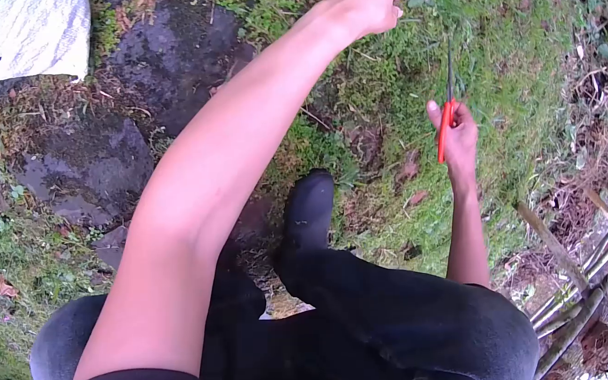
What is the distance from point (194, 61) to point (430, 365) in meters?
0.392

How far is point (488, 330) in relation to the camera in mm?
160

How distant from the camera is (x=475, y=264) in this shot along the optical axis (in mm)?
360

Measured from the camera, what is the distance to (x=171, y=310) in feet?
0.451

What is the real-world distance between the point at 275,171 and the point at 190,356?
0.342 meters

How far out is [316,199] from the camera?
48.1cm

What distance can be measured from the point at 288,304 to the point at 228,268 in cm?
31.5

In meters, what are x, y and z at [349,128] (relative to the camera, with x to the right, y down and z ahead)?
(0.083, -0.111, 0.495)

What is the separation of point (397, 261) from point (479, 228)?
1.835ft

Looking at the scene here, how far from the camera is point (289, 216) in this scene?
1.614 feet

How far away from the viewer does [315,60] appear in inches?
8.66

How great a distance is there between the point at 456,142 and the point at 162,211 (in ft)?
1.261

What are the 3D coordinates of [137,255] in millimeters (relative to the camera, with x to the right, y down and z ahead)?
(-105, 40, 152)

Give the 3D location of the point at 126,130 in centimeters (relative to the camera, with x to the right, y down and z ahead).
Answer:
(-22.2, -8.3, 30.5)

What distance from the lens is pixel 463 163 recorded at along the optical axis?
368mm

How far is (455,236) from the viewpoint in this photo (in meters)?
0.396

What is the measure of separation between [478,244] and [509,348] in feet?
0.817

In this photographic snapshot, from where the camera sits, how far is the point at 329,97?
0.445m
